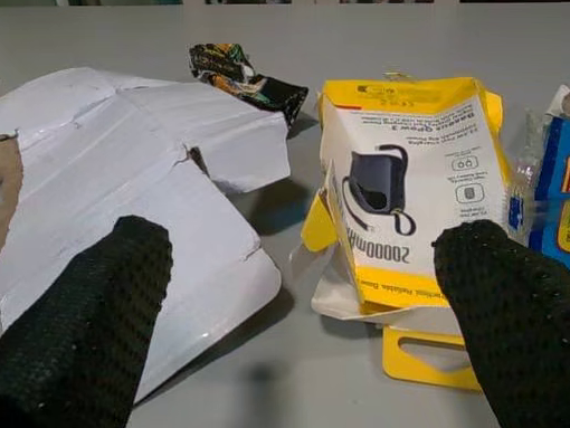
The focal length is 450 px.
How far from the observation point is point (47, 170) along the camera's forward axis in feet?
0.762

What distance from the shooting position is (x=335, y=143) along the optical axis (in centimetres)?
23.0

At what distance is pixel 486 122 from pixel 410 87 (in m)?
0.074

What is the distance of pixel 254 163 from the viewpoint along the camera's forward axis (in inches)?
8.24

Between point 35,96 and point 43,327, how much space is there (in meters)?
0.264

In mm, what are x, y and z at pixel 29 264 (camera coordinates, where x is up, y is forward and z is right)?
(-22, 195, -112)

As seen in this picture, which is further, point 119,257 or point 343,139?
point 343,139

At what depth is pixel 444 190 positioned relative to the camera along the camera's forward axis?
8.69 inches

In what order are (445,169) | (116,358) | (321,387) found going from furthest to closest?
(445,169) > (321,387) > (116,358)

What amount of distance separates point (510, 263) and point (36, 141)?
25.8 cm

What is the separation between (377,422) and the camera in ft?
0.496

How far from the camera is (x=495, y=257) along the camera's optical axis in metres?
0.081

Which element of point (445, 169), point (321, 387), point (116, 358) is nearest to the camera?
point (116, 358)

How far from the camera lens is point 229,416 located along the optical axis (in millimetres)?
154

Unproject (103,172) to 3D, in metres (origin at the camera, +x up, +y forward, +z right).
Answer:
(0.019, 0.208, -0.085)

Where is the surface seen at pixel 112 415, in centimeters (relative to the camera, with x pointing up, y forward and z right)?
(-3.1, 6.9, -2.6)

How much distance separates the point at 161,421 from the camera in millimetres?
154

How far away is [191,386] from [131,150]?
0.361 feet

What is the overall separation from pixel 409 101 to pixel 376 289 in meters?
0.169

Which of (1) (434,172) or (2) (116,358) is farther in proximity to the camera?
(1) (434,172)

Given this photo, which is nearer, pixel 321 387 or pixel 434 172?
pixel 321 387

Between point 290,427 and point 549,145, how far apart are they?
0.170 metres

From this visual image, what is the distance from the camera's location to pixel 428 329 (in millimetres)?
165
